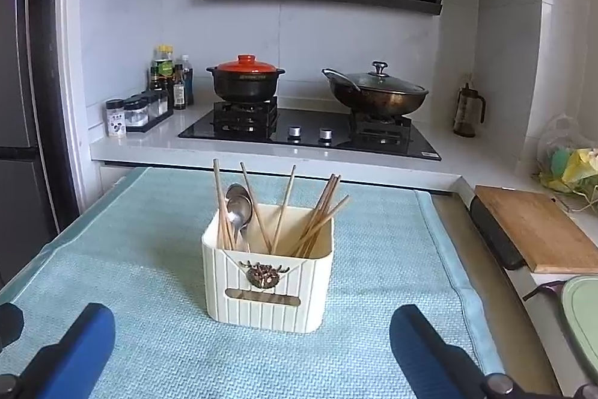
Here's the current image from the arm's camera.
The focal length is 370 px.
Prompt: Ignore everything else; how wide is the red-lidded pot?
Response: 20.5 cm

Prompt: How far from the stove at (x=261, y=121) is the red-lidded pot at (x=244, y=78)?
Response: 14.8 cm

